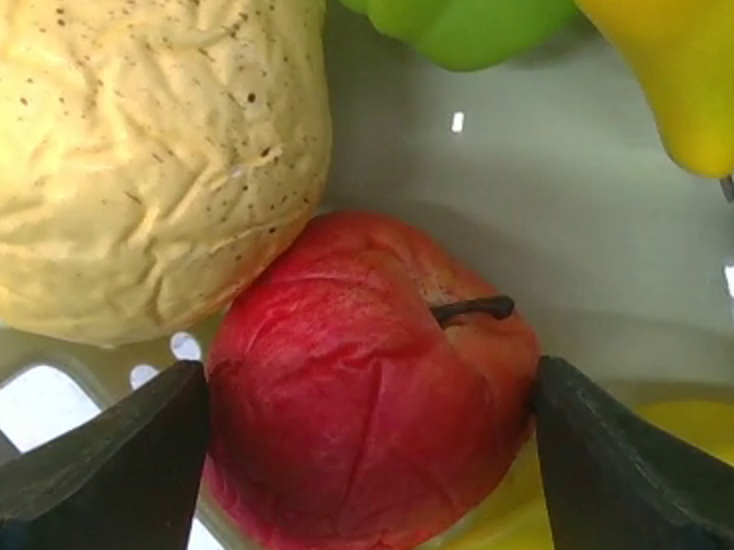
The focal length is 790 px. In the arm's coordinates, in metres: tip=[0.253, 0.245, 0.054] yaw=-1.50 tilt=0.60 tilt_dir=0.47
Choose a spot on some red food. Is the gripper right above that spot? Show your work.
Red food: at (371, 421)
Going straight down, the gripper lands at: (373, 378)
Offset right in the image ≈ 0.007 m
Offset up in the image ≈ 0.004 m
Image right, in the arm's axes = (cos(yaw), sin(yaw)) = (cos(-1.50), sin(-1.50)) = (0.071, -0.997)
Image up, in the arm's axes = (-sin(yaw), cos(yaw)) = (0.997, 0.071)
Move = offset right · image right + offset up · image up = 0.007 · (0.071, -0.997) + 0.004 · (0.997, 0.071) = (0.004, -0.007) m
Target = tip + move = (0.253, 0.245) + (0.004, -0.007) = (0.257, 0.238) m
Distance to move = √(0.004² + (-0.007)²) = 0.008 m
Lined up (within 0.02 m)? 0.008 < 0.02, so yes
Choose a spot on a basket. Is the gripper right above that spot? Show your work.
Basket: at (531, 165)
Going straight down, the gripper lands at: (373, 378)
Offset right in the image ≈ 0.025 m
Offset up in the image ≈ 0.035 m
Image right, in the arm's axes = (cos(yaw), sin(yaw)) = (cos(-1.50), sin(-1.50)) = (0.071, -0.997)
Image up, in the arm's axes = (-sin(yaw), cos(yaw)) = (0.997, 0.071)
Move = offset right · image right + offset up · image up = 0.025 · (0.071, -0.997) + 0.035 · (0.997, 0.071) = (0.037, -0.022) m
Target = tip + move = (0.253, 0.245) + (0.037, -0.022) = (0.290, 0.223) m
Distance to move = √(0.037² + (-0.022)²) = 0.043 m
Lined up (within 0.02 m)? 0.043 ≥ 0.02, so no
